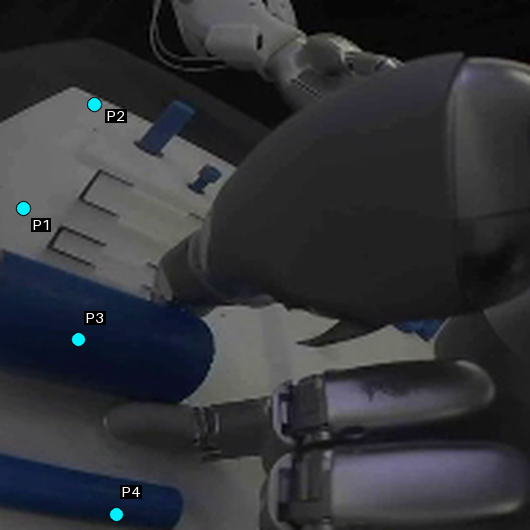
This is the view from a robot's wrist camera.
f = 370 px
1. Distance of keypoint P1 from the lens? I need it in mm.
170 mm.
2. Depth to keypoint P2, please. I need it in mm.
330 mm.
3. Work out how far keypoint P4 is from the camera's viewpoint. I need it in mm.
79 mm.
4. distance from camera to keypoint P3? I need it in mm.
98 mm.
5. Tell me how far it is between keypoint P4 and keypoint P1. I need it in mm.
147 mm.
